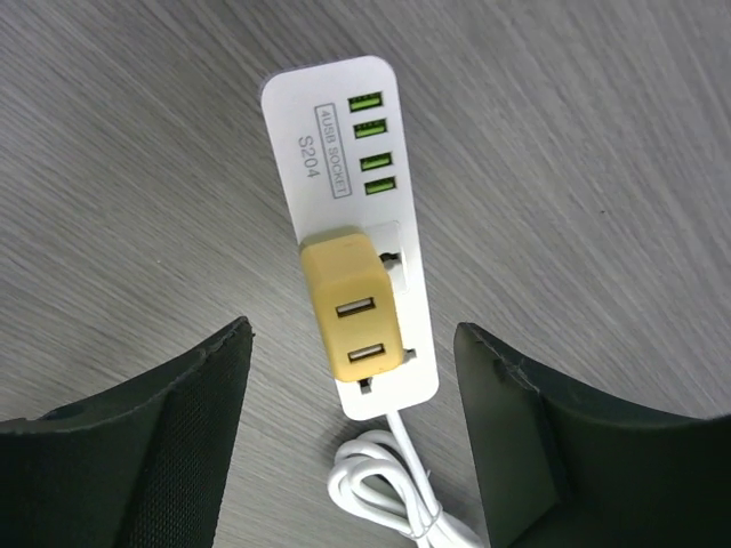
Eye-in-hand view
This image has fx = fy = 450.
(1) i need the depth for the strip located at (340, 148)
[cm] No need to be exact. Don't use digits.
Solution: Sixteen centimetres.
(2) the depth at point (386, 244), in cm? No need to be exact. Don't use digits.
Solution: Eighteen centimetres.
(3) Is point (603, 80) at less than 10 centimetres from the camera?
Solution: No.
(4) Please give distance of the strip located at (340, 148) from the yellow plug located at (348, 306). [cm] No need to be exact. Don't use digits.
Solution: Six centimetres.
